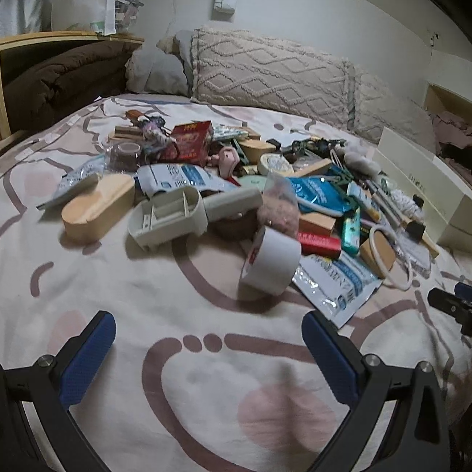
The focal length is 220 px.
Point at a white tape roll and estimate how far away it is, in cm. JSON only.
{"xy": [272, 261], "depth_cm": 13.5}
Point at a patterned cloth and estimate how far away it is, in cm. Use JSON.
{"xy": [210, 379], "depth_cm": 11.1}
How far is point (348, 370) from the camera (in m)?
0.062
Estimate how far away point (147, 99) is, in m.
0.673
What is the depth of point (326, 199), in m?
0.210
